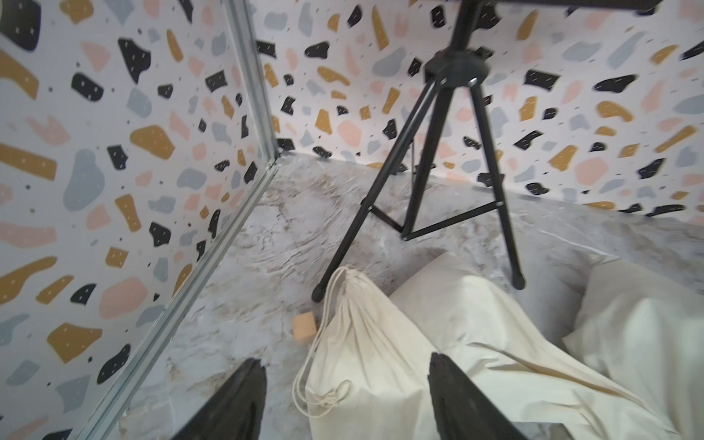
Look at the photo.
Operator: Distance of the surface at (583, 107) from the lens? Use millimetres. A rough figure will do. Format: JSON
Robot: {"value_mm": 433}
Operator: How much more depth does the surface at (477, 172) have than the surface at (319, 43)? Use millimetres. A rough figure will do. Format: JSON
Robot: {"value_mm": 105}
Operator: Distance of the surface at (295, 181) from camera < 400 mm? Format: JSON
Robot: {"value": false}
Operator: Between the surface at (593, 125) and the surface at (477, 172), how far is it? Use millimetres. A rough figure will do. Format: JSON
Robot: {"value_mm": 198}
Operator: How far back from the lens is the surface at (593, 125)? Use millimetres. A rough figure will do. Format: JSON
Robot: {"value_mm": 447}
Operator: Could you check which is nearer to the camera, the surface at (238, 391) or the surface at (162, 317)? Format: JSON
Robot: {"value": "surface at (238, 391)"}
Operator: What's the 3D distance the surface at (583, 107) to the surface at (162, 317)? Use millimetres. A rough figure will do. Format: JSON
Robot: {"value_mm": 780}
